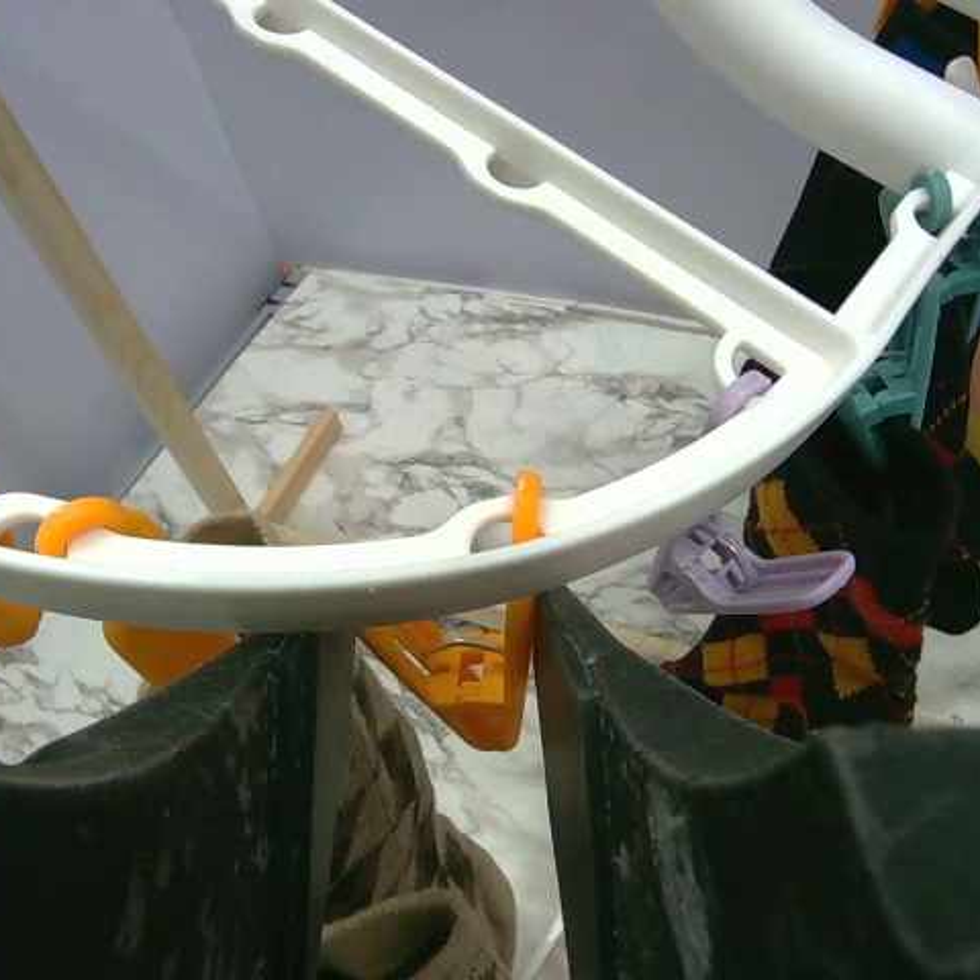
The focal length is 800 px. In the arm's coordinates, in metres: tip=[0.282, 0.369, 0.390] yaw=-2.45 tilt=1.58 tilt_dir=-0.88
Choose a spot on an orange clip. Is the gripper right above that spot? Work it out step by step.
Orange clip: pixel (470, 684)
Where the gripper would land: (580, 972)
Gap right in the image ≈ 0.005 m (measured in the arm's xy plane; from this camera angle, the point appears left of the landing spot)
Gap up in the image ≈ -0.013 m (measured in the arm's xy plane; from this camera angle, the point appears above the landing spot)
Image right, in the arm's axes = (cos(yaw), sin(yaw)) = (cos(-2.45), sin(-2.45)) = (-0.770, -0.638)
Image up, in the arm's axes = (-sin(yaw), cos(yaw)) = (0.638, -0.770)
Move = gap right × image right + gap up × image up = 0.005 × (-0.770, -0.638) + (-0.013) × (0.638, -0.770) = (-0.012, 0.007) m
New position = tip + move = (0.282, 0.369) + (-0.012, 0.007) = (0.270, 0.376) m
Length of the move = √((-0.012)² + 0.007²) = 0.014 m
Lined up (within 0.02 m)? 0.014 < 0.02, so yes
